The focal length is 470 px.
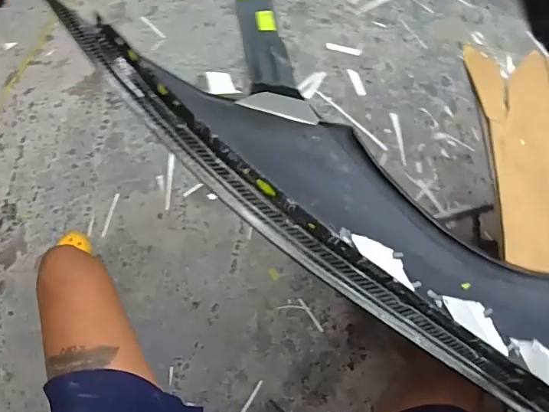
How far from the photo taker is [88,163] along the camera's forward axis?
1.109 m

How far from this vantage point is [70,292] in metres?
0.503

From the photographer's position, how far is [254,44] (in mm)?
540

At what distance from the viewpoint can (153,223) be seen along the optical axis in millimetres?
1090

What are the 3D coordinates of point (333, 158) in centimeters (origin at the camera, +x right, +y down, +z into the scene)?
(7.6, -6.0, 59.9)

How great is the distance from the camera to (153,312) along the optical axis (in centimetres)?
101.6

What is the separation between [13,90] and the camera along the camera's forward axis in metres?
1.134

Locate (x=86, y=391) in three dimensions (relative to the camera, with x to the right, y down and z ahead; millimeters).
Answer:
(-199, 204, 454)

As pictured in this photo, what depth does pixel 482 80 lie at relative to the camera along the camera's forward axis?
27.52 inches

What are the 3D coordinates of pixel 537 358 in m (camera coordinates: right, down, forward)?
(0.350, 0.180, 0.515)

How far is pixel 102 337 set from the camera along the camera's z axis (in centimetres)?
49.1

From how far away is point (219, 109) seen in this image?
58.2cm
